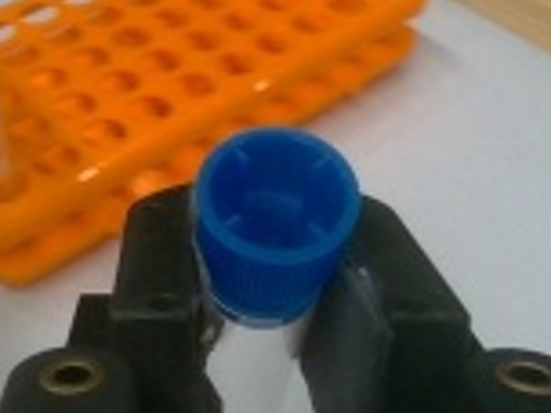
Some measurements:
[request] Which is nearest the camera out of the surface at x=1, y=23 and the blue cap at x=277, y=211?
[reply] the blue cap at x=277, y=211
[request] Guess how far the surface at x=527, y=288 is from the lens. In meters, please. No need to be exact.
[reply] 0.32 m
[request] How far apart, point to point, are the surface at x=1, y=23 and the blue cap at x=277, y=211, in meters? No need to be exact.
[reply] 0.31 m
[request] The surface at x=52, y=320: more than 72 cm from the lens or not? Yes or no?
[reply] no
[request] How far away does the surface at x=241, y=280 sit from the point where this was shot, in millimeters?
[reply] 81 mm
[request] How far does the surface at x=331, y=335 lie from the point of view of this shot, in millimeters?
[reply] 87 mm
